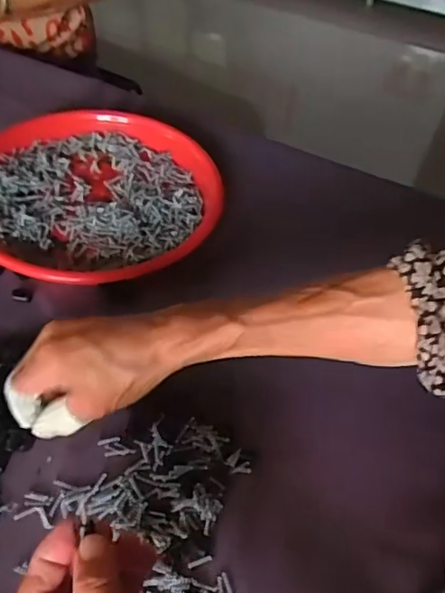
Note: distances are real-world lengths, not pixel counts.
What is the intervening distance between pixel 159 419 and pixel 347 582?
0.535ft

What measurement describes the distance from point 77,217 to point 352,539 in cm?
35.7

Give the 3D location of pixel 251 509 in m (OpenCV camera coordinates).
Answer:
(0.019, 0.142, 0.372)

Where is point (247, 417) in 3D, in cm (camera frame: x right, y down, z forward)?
(1.8, 8.9, 41.4)

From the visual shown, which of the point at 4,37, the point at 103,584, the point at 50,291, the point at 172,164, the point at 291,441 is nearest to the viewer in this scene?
the point at 103,584

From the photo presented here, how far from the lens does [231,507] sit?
37.0cm

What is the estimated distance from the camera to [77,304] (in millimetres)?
472

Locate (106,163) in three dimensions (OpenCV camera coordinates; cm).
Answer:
(-12.0, -13.6, 59.6)

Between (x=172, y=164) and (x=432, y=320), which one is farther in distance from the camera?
(x=172, y=164)

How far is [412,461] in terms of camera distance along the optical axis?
0.407 metres

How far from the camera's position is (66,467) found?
1.258 ft

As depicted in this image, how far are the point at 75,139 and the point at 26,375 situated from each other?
0.334 m

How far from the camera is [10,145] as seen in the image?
573 mm

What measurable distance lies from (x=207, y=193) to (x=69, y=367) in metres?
0.272

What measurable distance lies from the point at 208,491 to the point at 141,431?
2.57 inches

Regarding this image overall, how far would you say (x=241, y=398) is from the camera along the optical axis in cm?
42.1

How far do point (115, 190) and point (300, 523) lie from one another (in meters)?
0.356

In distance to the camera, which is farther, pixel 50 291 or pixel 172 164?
pixel 172 164

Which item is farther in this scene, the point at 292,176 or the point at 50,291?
the point at 292,176

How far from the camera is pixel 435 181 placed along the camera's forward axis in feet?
7.048

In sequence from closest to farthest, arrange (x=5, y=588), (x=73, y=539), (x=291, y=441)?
1. (x=73, y=539)
2. (x=5, y=588)
3. (x=291, y=441)

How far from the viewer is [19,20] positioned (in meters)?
0.751

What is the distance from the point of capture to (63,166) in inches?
22.80
